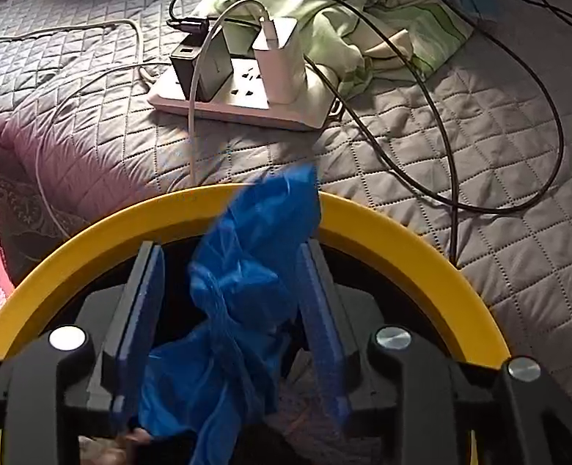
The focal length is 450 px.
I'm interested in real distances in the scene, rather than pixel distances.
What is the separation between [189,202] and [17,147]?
432 mm

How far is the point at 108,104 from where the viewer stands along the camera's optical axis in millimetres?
484

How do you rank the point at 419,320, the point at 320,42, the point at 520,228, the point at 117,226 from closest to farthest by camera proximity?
the point at 419,320
the point at 117,226
the point at 520,228
the point at 320,42

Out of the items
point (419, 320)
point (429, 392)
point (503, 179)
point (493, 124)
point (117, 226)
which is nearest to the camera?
point (429, 392)

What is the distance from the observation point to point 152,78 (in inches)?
19.47

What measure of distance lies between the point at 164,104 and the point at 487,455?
1.457ft

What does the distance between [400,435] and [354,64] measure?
1.312ft

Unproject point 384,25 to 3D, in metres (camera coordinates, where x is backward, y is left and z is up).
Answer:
(-0.441, -0.112, 0.217)

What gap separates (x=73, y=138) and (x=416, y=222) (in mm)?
380

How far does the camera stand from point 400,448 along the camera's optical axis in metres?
0.061

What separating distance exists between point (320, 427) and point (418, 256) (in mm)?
172

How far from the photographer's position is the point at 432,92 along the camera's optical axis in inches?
16.40

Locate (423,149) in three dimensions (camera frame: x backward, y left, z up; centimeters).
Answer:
(-37.0, -11.9, 6.6)

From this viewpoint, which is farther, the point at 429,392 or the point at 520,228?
the point at 520,228

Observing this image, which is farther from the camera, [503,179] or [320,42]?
[320,42]

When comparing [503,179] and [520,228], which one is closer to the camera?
[520,228]

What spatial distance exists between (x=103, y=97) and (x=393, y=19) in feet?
1.167

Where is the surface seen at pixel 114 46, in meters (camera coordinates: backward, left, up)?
(-0.584, 0.250, 0.267)

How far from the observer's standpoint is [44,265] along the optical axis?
0.761ft

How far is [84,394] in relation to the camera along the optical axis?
6.9 centimetres

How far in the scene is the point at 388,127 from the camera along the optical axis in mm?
388

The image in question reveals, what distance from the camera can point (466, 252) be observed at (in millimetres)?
306

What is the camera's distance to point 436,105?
401 mm
